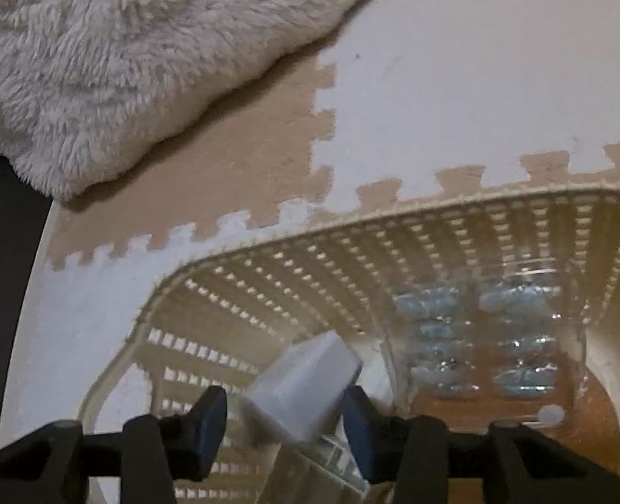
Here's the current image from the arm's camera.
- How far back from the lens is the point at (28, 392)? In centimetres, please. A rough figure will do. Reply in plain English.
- Looks like 34 cm.
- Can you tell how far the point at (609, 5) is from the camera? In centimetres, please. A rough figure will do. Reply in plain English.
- About 22 cm from the camera.
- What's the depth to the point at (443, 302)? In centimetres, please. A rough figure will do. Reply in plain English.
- Around 15 cm.
